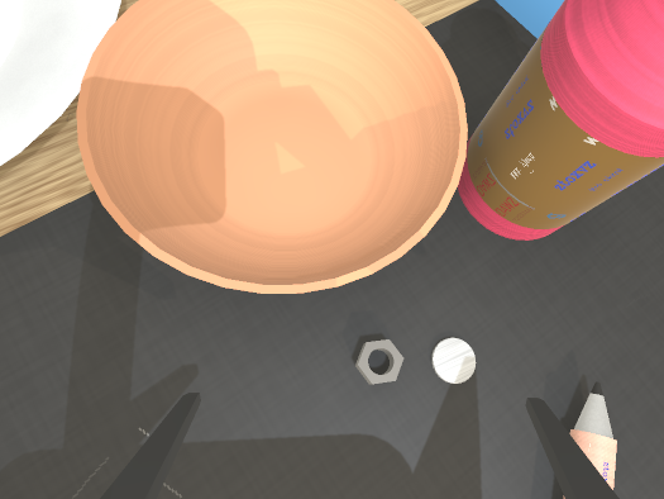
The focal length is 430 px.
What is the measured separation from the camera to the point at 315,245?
178 mm

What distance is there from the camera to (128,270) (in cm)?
17.9

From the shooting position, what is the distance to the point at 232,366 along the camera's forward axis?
17.0 cm

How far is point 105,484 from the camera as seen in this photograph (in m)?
0.15

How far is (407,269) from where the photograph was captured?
0.613 feet

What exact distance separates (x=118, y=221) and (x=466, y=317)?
13.8 centimetres

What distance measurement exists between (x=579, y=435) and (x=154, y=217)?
0.18 metres

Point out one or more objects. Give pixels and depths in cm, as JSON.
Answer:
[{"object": "bottle", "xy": [617, 88], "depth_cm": 10.9}, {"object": "nut", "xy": [391, 355], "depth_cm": 16.8}, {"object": "coin", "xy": [453, 360], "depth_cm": 17.4}, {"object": "bowl", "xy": [272, 127], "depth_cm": 19.9}, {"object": "marker", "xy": [603, 457], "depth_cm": 15.2}]

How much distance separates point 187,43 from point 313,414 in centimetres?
16.2

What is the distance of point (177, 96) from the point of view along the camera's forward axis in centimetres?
19.0

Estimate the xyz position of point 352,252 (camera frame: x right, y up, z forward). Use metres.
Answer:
(0.008, -0.001, 0.168)

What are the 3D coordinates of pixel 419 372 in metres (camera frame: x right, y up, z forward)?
(0.036, -0.051, 0.174)

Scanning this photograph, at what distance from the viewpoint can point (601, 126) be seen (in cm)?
11.8

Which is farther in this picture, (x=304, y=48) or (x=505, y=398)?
(x=304, y=48)

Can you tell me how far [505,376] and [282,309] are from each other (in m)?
0.10

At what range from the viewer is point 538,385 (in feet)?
0.57
